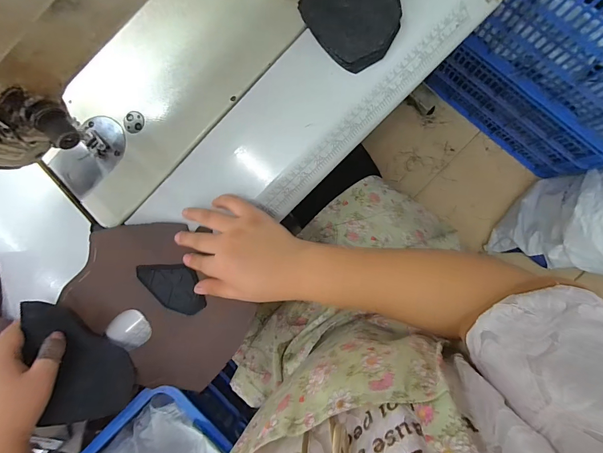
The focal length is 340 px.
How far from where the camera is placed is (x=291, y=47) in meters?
0.362

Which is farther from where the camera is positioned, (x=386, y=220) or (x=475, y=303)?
(x=386, y=220)

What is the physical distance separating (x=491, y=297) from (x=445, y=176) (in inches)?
30.86

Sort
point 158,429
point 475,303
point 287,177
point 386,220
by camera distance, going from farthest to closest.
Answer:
point 158,429
point 386,220
point 287,177
point 475,303

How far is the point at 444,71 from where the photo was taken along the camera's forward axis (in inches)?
36.18

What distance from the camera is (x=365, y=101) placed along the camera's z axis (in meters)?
0.362

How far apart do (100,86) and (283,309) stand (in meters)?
0.384

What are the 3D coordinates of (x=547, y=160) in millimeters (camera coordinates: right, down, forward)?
(630, -169, 869)

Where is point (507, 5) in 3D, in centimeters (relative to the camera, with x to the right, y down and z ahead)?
(36.3, -38.8, 59.5)

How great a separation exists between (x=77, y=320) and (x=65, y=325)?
0.013 m

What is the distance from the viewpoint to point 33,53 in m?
0.229

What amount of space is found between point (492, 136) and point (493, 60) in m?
0.289

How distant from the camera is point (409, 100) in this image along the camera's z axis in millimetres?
1002

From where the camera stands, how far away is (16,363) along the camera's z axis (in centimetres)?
32.8

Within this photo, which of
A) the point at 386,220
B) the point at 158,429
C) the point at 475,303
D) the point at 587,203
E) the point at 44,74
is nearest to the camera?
the point at 44,74

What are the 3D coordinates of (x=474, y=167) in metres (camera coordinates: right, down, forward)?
(0.490, -0.168, 0.956)

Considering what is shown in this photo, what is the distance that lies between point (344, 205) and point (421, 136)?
62.1cm

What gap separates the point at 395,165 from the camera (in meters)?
1.066

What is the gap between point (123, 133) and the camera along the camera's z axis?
15.26 inches

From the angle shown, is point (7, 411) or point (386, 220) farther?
point (386, 220)

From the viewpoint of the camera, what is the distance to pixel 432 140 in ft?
3.292

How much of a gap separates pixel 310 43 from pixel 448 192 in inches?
30.53

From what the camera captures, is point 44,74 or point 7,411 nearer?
point 44,74
